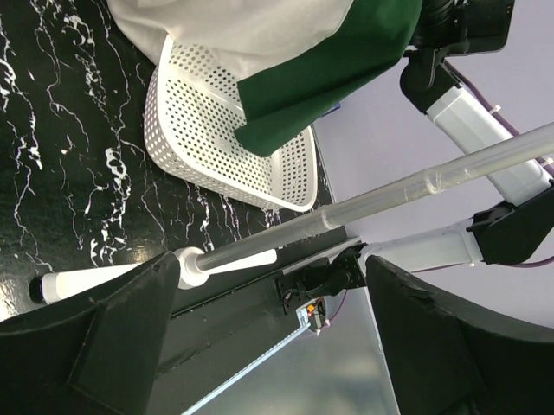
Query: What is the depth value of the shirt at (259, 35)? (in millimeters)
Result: 439
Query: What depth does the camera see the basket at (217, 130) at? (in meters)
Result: 0.615
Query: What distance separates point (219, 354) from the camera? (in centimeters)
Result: 50.2
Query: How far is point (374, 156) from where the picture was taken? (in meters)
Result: 0.920
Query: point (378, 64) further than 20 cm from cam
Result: Yes
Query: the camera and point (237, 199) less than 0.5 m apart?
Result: No
